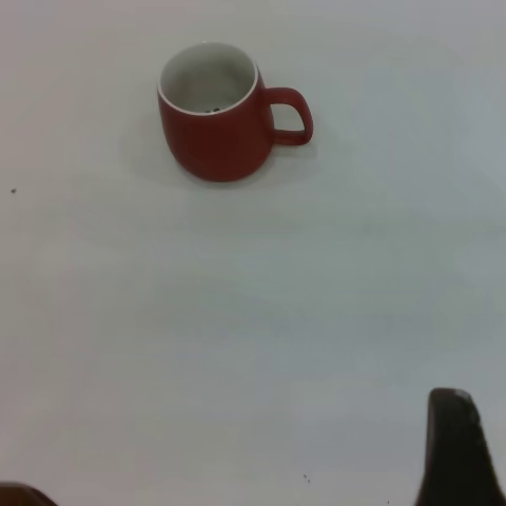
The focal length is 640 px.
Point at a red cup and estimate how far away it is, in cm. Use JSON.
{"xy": [216, 100], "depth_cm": 57.7}
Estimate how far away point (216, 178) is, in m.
0.556
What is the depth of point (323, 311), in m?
0.503
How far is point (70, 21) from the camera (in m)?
0.655
